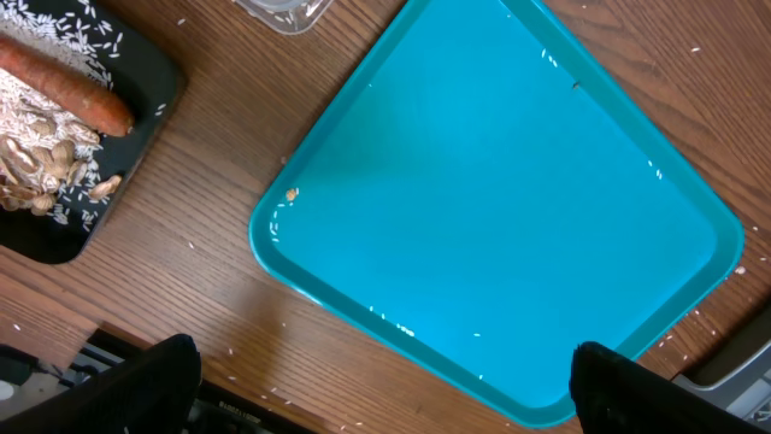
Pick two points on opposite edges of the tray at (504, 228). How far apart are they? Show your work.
Physical size: about 30.3 cm
Opposite edges: (403, 353), (611, 81)
Size in the image = sqrt((611 - 403)^2 + (353 - 81)^2) = 342 px
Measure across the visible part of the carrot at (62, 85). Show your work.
Physical size: about 2.4 cm
Opposite edges: (53, 100), (73, 70)
Size in the image = sqrt((73 - 53)^2 + (100 - 70)^2) = 36 px
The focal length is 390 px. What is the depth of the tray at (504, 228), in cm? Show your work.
Depth = focal length * physical size / size in the image = 390 * 30.3 / 342 = 34.6 cm
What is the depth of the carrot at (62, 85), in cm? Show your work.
Depth = focal length * physical size / size in the image = 390 * 2.4 / 36 = 26.0 cm
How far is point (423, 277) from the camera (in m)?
0.370
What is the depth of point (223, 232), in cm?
33.4
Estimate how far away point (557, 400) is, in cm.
44.6
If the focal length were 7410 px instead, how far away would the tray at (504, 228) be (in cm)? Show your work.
Depth = focal length * physical size / size in the image = 7410 * 30.3 / 342 = 656.5 cm
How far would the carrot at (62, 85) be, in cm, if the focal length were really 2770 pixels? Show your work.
Depth = focal length * physical size / size in the image = 2770 * 2.4 / 36 = 184.7 cm
